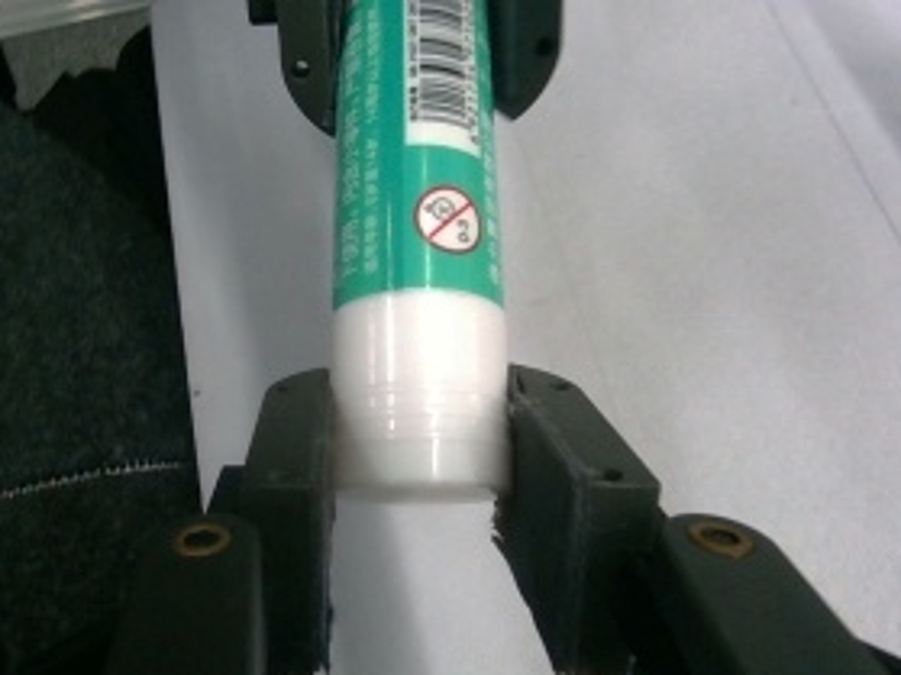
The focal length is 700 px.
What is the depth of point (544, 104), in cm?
21.7
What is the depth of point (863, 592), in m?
0.16
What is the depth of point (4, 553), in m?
0.15
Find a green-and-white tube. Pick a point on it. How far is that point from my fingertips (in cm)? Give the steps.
Where the fingertips would meet: at (408, 440), depth: about 11.2 cm
Green-and-white tube: at (418, 360), depth: about 9.2 cm
Ahead = object depth - fingertip depth = 9.2 - 11.2 = -2.0 cm
Right of the fingertips: about 0.0 cm
Down from the fingertips: about -1.2 cm
Total distance = sqrt(ahead^2 + right^2 + down^2) = sqrt((-2.0)^2 + 0.0^2 + (-1.2)^2) = 2.3 cm
